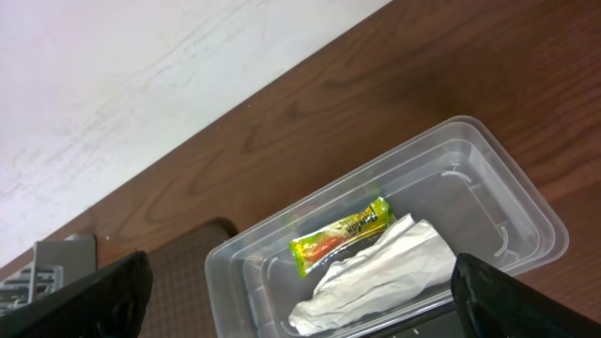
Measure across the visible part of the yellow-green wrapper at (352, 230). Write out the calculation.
Actual span ≈ 13.1 cm
Opposite edges: (294, 260), (391, 211)
Span in pixels = √((391 - 294)² + (260 - 211)²) = 109 px
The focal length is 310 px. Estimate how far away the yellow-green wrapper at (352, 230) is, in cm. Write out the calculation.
Distance = focal length · actual span / span in pixels = 310 · 13.1 / 109 = 37.3 cm
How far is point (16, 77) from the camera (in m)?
0.39
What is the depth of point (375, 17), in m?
0.47
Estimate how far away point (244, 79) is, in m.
0.51
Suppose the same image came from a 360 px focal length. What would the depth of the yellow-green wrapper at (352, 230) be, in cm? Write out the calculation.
Distance = focal length · actual span / span in pixels = 360 · 13.1 / 109 = 43.3 cm
